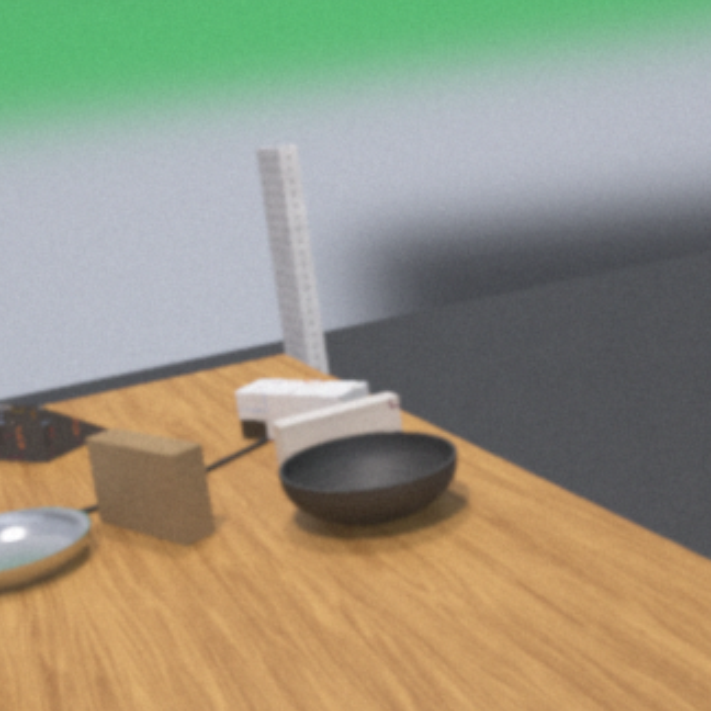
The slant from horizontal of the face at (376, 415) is 89 deg.
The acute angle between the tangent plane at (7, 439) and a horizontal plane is 90 deg.
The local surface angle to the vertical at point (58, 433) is 0 deg.
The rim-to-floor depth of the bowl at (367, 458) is 31 millimeters.
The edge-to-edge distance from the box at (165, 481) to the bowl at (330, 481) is 44 millimeters.
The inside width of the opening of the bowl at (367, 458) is 106 millimeters.
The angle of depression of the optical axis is 13 deg.
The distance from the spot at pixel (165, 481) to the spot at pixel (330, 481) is 111 millimeters.
